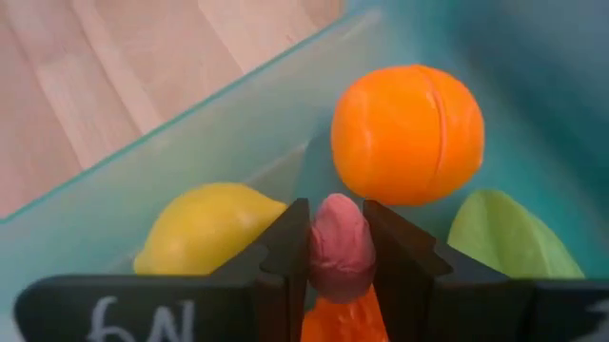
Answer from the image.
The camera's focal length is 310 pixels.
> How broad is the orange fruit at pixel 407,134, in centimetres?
approximately 5.2 cm
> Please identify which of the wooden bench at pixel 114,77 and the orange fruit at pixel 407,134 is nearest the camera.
the orange fruit
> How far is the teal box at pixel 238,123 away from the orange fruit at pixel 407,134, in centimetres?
approximately 8.7 cm
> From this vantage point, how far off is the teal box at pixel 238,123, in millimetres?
approximately 155 mm
